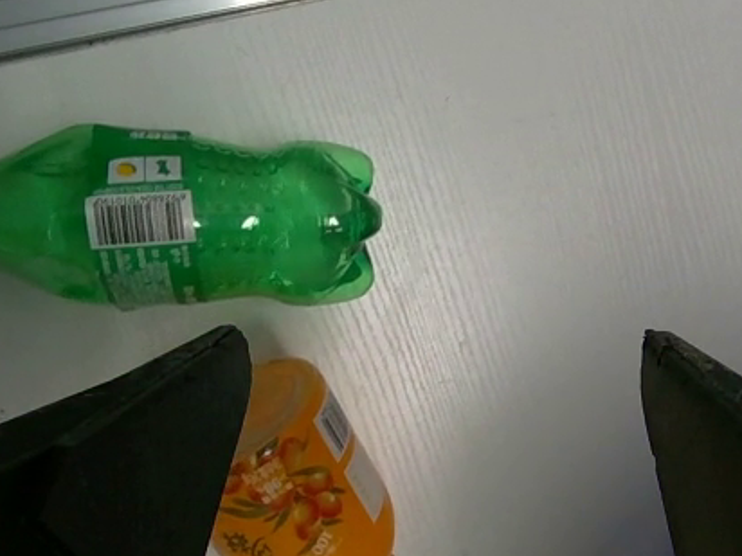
### If the picture were mirrored top-to-bottom, would the orange bottle seen at x=303, y=529 then sit nearer the top edge than the green bottle seen at x=103, y=215?
1: no
2: yes
2: yes

### Sweeping your eyes across this photo in one direction, from which side, right or left, should you start so that the orange bottle seen at x=303, y=529 is seen before the green bottle seen at x=103, y=215?
1: right
2: left
1: right

### If the image is read out row by row starting from the top, is the orange bottle seen at x=303, y=529 reached after the green bottle seen at x=103, y=215?
1: no
2: yes
2: yes

### Suppose someone nudged the green bottle seen at x=103, y=215 closer to the gripper. In the camera's view, would it shift right or left?
1: right
2: left
1: right

